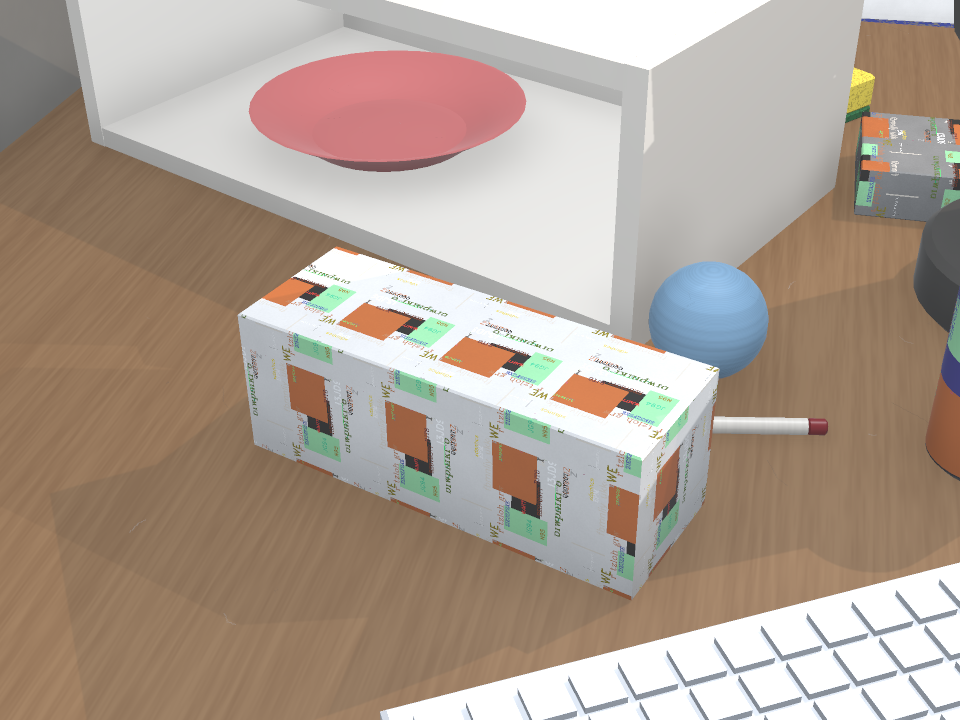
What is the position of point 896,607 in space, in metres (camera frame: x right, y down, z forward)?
(0.155, 0.092, 0.497)

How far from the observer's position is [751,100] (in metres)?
0.678

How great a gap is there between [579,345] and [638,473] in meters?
0.077

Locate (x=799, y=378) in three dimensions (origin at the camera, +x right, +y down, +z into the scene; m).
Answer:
(0.156, 0.009, 0.649)

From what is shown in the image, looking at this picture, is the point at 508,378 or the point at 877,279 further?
the point at 877,279

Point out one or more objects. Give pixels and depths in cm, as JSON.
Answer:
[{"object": "ball", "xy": [710, 316], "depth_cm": 61.2}]

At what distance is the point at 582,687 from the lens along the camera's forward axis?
0.466m

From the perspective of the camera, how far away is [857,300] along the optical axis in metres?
0.709

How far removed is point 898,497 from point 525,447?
0.176 meters

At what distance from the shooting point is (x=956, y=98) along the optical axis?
0.929 meters

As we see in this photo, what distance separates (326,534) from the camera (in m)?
0.558

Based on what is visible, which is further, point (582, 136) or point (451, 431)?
point (582, 136)

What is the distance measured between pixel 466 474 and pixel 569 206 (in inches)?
10.84

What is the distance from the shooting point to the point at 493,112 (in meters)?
0.852

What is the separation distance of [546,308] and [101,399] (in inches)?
8.91

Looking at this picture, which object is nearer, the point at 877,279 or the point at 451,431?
the point at 451,431

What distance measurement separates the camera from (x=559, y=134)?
0.854 m

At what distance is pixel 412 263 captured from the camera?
0.738 meters
